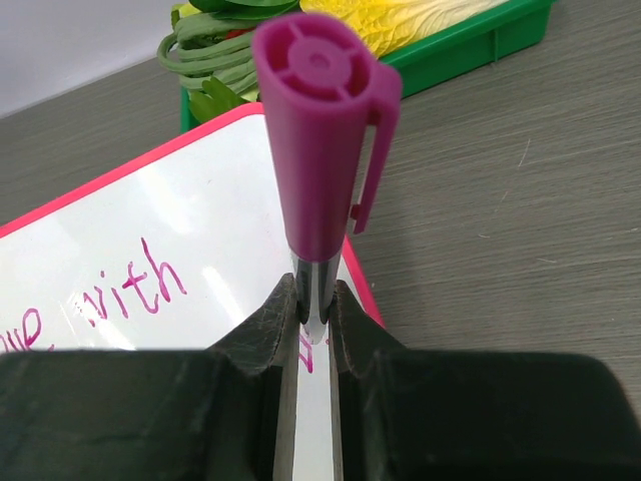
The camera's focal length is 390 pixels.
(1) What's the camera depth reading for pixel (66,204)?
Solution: From where the picture was taken, pixel (66,204) is about 219 mm away.
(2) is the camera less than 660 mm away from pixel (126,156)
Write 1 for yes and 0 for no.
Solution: 1
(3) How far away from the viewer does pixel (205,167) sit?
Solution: The camera sees pixel (205,167) at a depth of 200 mm.
